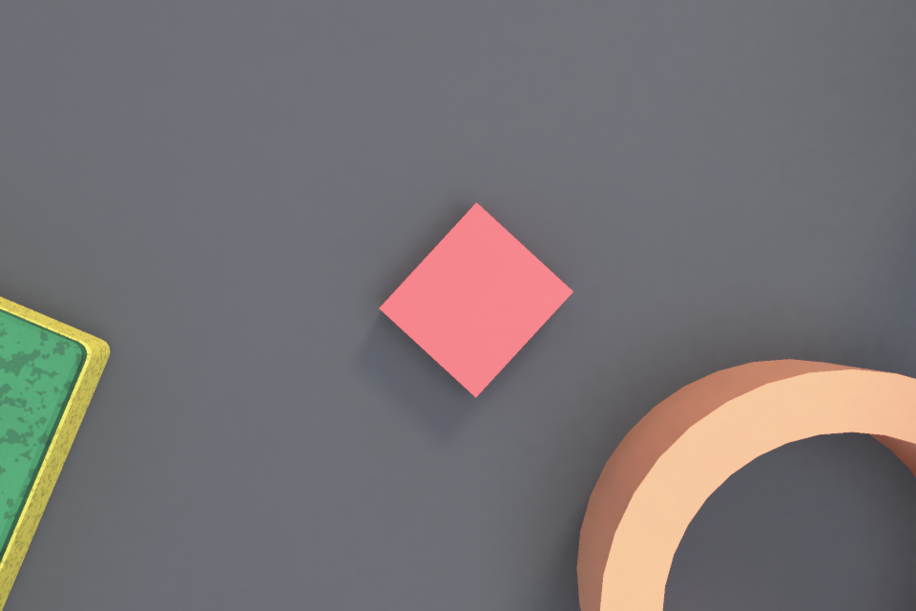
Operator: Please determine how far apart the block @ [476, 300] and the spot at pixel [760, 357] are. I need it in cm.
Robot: about 7.1 cm
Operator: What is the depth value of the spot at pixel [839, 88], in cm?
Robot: about 30.1 cm
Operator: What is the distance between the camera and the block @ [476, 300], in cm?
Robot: about 28.5 cm
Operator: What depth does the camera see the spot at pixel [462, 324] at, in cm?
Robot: about 28.5 cm
